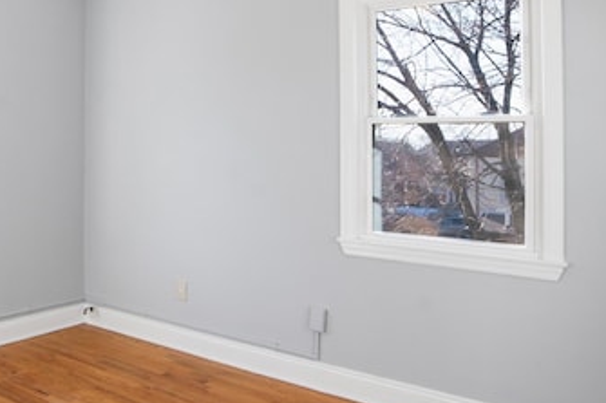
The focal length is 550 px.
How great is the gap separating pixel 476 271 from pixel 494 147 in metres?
0.60

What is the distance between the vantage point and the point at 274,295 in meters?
3.34

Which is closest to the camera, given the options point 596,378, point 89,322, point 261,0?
point 596,378

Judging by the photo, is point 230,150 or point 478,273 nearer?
point 478,273

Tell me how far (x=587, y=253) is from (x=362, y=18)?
5.07ft

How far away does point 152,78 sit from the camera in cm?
372

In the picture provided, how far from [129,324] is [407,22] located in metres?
2.70

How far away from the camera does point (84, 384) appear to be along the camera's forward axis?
298 cm

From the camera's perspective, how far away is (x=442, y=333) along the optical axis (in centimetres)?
293

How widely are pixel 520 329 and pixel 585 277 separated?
36cm

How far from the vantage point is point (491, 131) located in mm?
2874

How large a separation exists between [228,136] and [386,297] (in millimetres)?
1324

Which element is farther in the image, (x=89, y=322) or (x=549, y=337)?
(x=89, y=322)

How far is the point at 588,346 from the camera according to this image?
2.67m

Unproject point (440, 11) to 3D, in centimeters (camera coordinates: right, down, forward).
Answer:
(68, -98, 296)

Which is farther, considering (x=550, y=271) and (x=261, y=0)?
(x=261, y=0)

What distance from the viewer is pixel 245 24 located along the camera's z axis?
11.0 ft

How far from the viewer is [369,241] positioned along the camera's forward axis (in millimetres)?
3063

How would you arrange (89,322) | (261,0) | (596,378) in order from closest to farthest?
(596,378)
(261,0)
(89,322)

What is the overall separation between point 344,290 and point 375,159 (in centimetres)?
73

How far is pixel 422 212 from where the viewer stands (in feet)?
9.99

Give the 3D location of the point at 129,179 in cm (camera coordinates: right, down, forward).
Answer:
(-127, -16, 387)

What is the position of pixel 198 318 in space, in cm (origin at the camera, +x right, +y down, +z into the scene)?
(-70, 77, 361)
